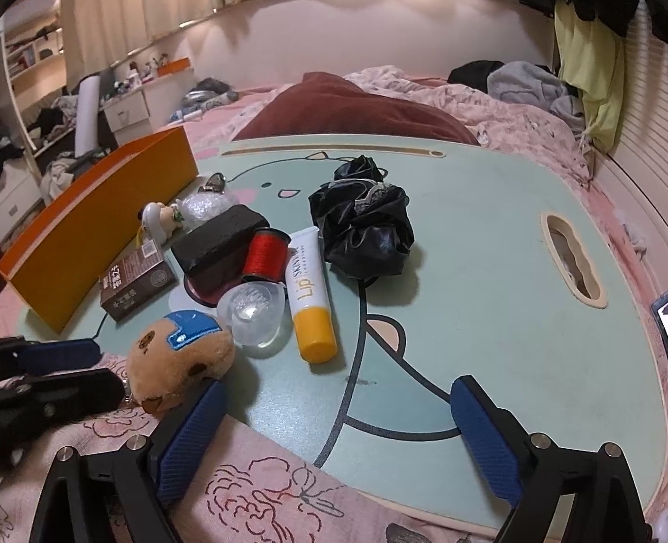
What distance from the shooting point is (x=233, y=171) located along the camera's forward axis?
0.301m

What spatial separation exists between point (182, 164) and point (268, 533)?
0.327 meters

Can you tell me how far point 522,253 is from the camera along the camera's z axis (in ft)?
0.551

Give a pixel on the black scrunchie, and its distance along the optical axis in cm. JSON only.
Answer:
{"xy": [365, 226], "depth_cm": 15.1}

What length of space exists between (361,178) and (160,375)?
14.5 cm

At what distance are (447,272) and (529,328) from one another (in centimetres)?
5.8

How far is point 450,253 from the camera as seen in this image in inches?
6.80

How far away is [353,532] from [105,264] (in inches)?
10.59

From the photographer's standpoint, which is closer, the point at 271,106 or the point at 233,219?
the point at 233,219

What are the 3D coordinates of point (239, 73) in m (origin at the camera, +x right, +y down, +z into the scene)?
(-0.501, -1.073, 1.246)

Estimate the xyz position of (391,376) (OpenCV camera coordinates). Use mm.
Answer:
(25, 45, 120)

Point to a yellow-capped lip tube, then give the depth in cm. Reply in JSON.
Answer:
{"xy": [310, 294], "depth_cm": 13.5}

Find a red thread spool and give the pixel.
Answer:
[267, 254]

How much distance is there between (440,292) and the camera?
151 mm

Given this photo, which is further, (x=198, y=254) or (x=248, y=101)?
(x=248, y=101)

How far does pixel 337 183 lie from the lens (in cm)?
16.3

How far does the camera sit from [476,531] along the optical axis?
0.211ft

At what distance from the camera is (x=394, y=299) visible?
0.151 m

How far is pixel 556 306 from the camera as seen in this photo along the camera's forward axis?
13.4 centimetres

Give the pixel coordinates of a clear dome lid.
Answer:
(251,308)

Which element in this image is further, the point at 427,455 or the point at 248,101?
the point at 248,101
